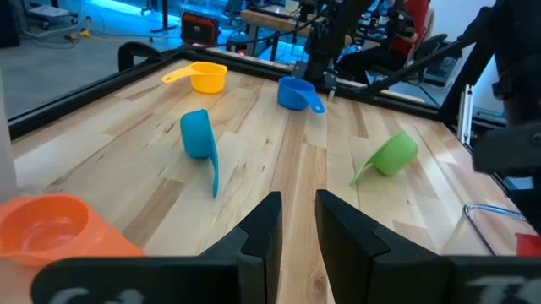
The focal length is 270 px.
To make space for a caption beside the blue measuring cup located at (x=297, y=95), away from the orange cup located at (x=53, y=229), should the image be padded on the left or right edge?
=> Right
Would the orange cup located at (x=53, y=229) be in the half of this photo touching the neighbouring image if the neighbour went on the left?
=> Yes
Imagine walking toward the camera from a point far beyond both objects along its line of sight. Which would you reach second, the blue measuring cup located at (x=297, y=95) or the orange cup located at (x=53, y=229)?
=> The orange cup
